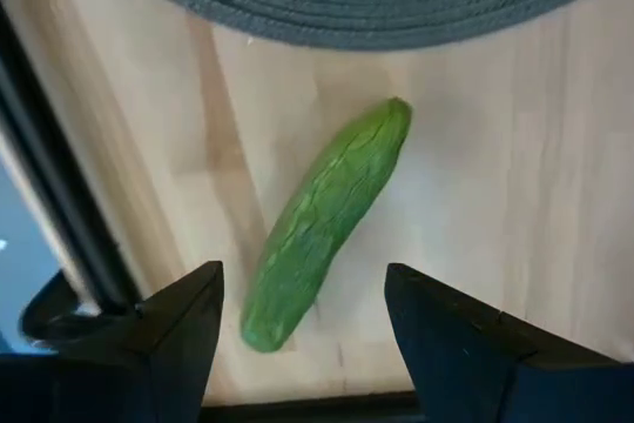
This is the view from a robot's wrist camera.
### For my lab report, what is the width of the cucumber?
3.3cm

